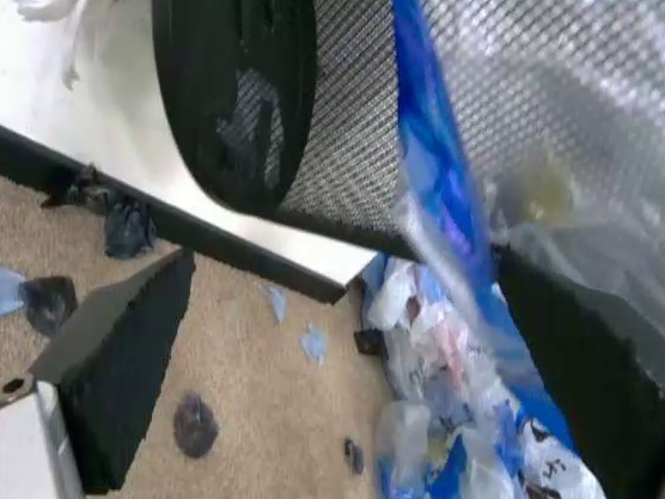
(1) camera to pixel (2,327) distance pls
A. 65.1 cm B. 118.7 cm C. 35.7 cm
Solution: C
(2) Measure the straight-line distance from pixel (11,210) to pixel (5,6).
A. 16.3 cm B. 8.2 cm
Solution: A
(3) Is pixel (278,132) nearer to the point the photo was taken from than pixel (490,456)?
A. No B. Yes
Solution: B
